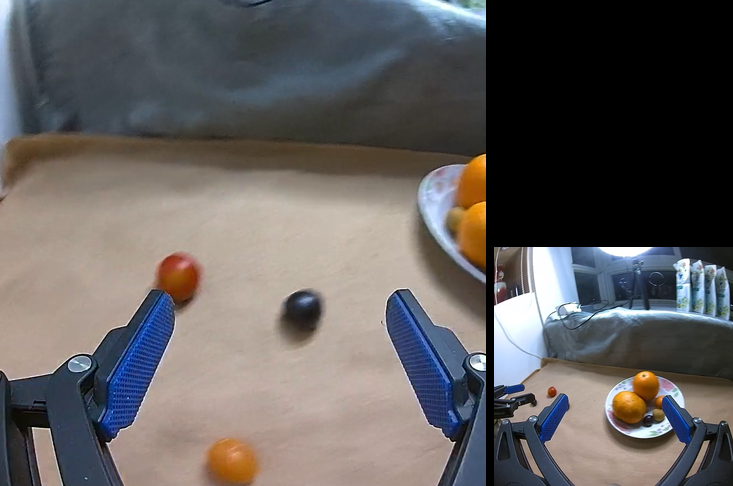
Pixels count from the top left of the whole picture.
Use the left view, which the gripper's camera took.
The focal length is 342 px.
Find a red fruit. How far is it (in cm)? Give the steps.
Pixel: (178, 276)
Opposite edges: (161, 261), (197, 293)
Span in the image = sqrt((197 - 161)**2 + (293 - 261)**2) = 48 px
Physical span ~ 3.3 cm
Depth = focal length * physical span / span in the image = 342 * 3.3 / 48 = 23.5 cm
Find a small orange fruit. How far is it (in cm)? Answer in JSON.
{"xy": [232, 460], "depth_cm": 13.9}
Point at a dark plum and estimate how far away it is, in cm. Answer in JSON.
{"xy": [301, 308], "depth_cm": 21.7}
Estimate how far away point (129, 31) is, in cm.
27.8
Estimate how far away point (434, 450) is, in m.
0.156
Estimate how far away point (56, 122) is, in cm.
31.1
